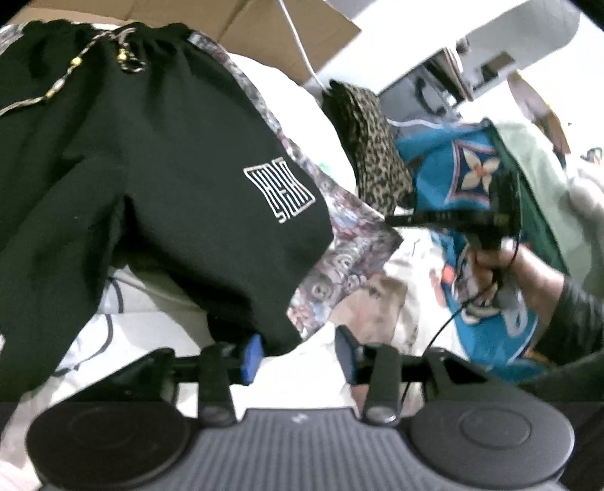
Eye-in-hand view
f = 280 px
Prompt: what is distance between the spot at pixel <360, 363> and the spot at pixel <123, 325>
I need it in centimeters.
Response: 18.1 centimeters

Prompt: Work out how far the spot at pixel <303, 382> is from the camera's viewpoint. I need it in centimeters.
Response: 26.3 centimeters

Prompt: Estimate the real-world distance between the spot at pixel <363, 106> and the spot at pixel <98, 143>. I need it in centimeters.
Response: 52.2 centimeters

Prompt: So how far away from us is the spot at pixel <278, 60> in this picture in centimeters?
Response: 48.6 centimeters

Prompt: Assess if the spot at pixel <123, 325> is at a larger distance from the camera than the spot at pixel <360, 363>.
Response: yes

